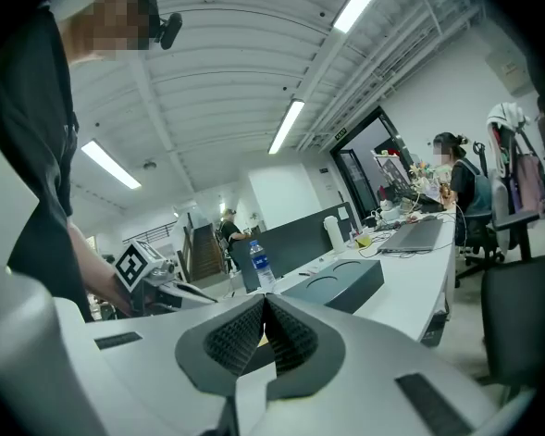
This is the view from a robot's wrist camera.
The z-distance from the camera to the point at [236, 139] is 220.2 centimetres.
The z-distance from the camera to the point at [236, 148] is 253.0 centimetres.
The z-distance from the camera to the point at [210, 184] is 341.2 centimetres.
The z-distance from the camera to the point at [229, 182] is 375.6 centimetres.
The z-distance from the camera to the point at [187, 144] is 188.2 centimetres.
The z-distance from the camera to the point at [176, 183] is 271.2 centimetres.
